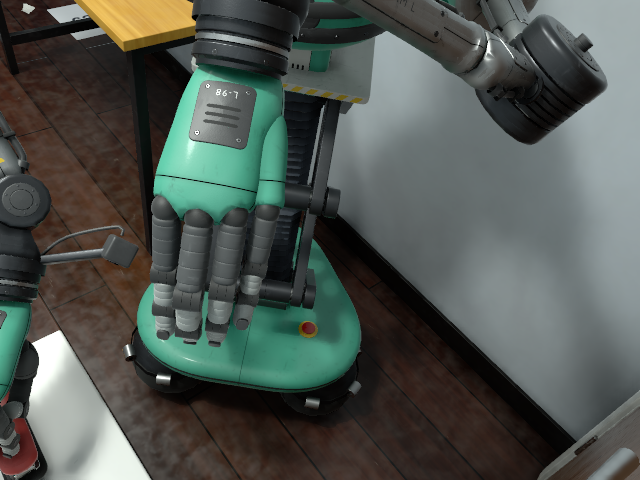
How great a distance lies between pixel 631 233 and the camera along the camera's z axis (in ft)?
3.72

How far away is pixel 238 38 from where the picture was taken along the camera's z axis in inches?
12.73

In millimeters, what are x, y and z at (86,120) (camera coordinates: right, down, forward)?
(-884, -452, 2139)

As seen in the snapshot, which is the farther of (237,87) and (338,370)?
(338,370)

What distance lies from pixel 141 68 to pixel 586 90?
1.05m

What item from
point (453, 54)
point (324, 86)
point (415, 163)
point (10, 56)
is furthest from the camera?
point (10, 56)

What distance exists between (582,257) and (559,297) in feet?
0.44

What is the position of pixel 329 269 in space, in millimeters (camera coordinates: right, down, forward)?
(25, 78, 1499)

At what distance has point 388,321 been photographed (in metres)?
1.74

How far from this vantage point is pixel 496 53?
1.472 feet

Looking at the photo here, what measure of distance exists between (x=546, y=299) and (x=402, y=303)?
0.52 m

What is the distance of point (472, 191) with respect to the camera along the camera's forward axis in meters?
1.41

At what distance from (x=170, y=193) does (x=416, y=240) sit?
137.4 cm

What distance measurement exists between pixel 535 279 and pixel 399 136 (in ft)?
1.68

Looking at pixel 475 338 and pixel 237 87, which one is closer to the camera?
pixel 237 87

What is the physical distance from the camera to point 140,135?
1415 mm

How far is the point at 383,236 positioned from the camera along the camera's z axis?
1761mm

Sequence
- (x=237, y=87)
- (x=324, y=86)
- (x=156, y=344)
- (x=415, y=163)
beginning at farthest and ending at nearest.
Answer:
(x=415, y=163) → (x=156, y=344) → (x=324, y=86) → (x=237, y=87)

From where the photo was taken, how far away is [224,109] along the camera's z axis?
331 millimetres

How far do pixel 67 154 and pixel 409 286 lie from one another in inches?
50.35

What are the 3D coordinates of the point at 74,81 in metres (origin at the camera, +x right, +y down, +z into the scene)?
(-0.994, -0.642, 2.287)

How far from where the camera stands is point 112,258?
50.9 cm

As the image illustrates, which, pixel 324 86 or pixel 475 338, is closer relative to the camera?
pixel 324 86
